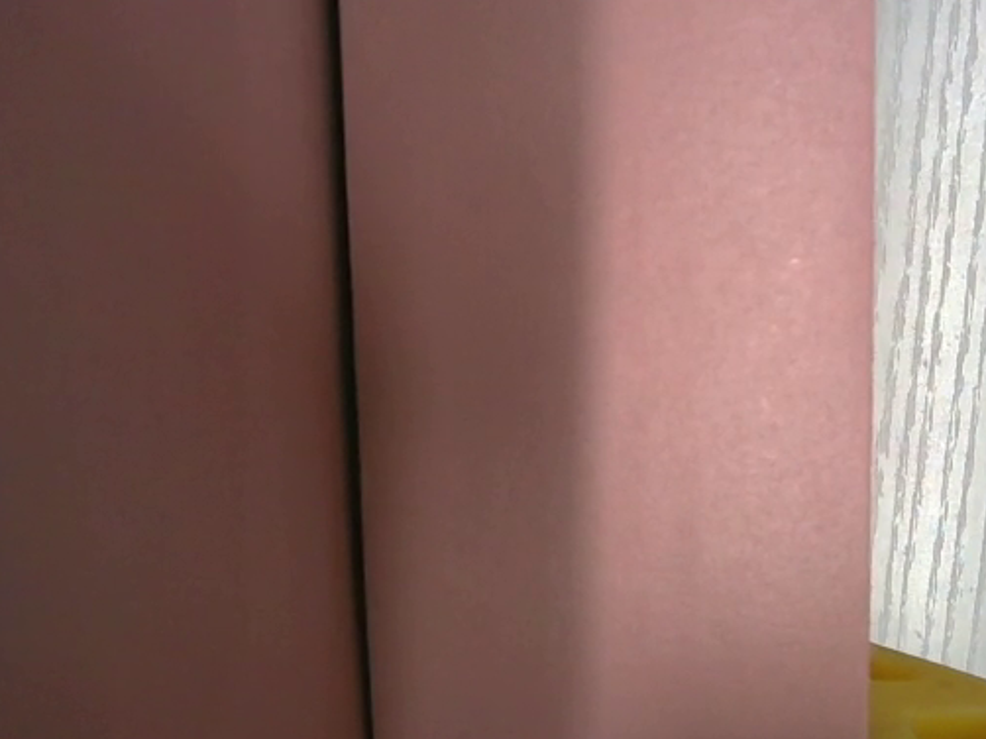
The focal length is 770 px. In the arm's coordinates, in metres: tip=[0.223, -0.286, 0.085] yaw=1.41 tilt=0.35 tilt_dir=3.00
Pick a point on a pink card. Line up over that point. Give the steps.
Pink card: pixel (574, 382)
Where the gripper would land: (620, 665)
Offset right in the image ≈ -0.003 m
Offset up in the image ≈ 0.038 m
Image right, in the arm's axes = (cos(yaw), sin(yaw)) = (cos(1.41), sin(1.41)) = (0.160, 0.987)
Image up, in the arm's axes = (-sin(yaw), cos(yaw)) = (-0.987, 0.160)
Move = offset right × image right + offset up × image up = -0.003 × (0.160, 0.987) + 0.038 × (-0.987, 0.160) = (-0.038, 0.003) m
Target = tip + move = (0.223, -0.286) + (-0.038, 0.003) = (0.185, -0.283) m
Length of the move = √((-0.038)² + 0.003²) = 0.038 m
Lined up before moving (within 0.02 m)? 0.038 ≥ 0.02, so no
